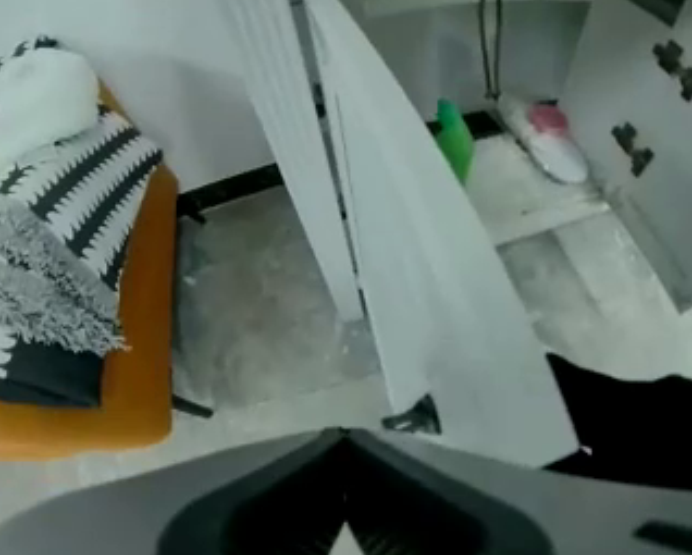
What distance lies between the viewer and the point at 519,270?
761mm

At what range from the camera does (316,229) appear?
43.1cm

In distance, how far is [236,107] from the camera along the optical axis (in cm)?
69.7

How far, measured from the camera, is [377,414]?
65.6cm

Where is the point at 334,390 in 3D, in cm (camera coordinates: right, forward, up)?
(-2.6, 69.5, -24.8)

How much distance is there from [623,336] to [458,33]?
822mm

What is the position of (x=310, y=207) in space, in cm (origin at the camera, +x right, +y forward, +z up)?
(-4.4, 39.0, 8.5)

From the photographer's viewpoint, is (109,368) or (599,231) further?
(599,231)

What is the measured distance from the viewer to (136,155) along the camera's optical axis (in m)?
0.511

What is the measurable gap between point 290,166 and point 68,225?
32.0 centimetres

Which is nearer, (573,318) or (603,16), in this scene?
(603,16)

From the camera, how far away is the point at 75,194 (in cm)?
38.0

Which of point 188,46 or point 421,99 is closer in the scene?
point 188,46

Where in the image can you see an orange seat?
(125, 344)

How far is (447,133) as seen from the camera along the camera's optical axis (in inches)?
16.77

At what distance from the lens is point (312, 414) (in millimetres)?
677

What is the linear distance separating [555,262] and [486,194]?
0.319 meters

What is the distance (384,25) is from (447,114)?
1.238 ft
